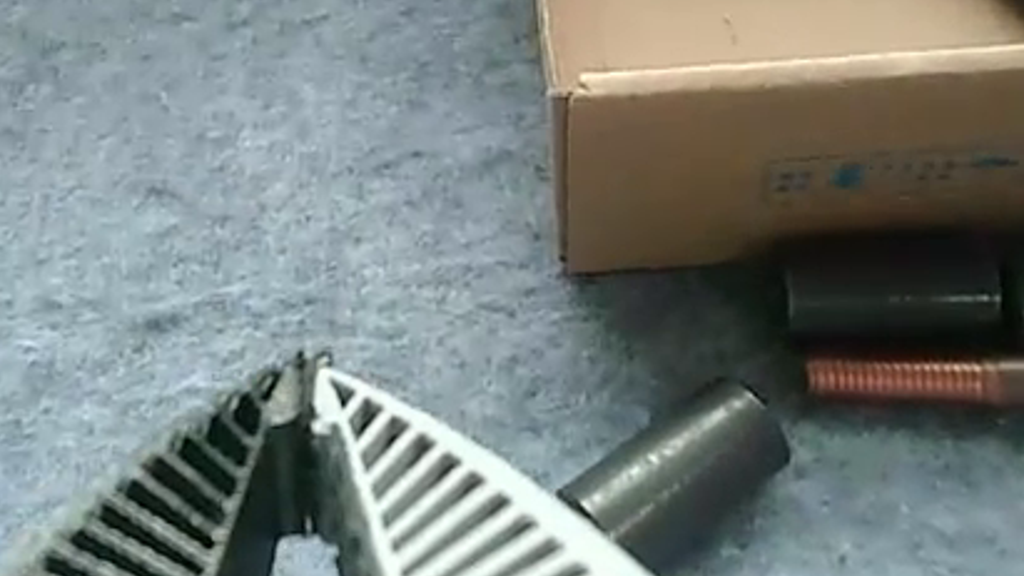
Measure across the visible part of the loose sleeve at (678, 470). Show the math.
True size ≈ 1.7 cm
Opposite edges: (649, 430), (716, 523)
Size in the image = √((716 - 649)² + (523 - 430)²) = 115 px
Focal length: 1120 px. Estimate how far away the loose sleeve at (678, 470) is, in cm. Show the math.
Depth = focal length × true size / size in the image = 1120 × 1.7 / 115 = 16.6 cm
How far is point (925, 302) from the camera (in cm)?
18.8
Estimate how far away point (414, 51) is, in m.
0.260
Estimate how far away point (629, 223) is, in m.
0.199
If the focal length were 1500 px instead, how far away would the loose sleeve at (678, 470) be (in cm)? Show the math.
Depth = focal length × true size / size in the image = 1500 × 1.7 / 115 = 22.2 cm
